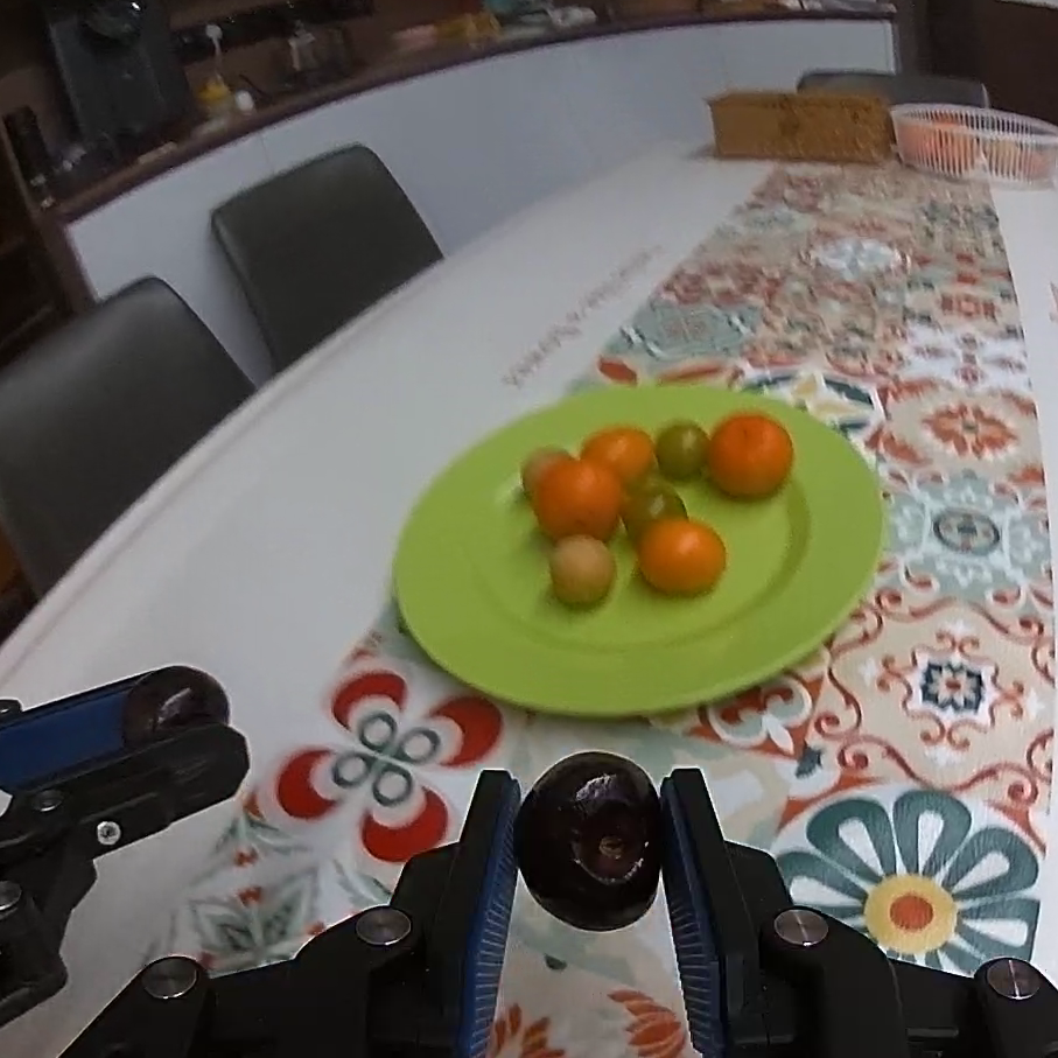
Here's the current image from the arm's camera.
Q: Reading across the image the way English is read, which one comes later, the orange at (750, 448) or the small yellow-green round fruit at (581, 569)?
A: the orange
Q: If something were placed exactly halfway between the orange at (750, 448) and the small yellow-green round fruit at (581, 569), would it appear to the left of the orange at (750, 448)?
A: yes
